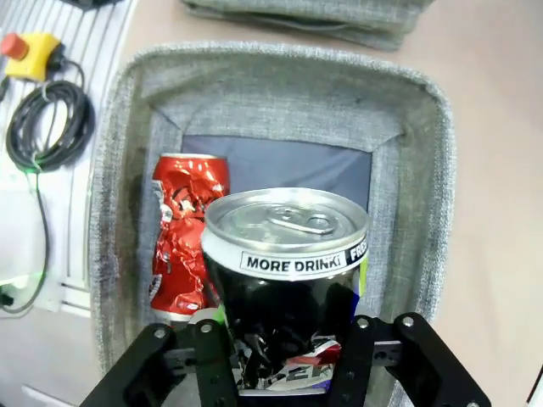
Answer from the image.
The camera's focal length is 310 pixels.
distance from camera to the surface at (104, 278) ... 18 centimetres
dark can position in the image ... (287, 279)
the surface at (500, 276) distance from lens ... 27 centimetres
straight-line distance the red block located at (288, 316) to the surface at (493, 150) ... not in the image
crushed red can position in the image ... (183, 232)
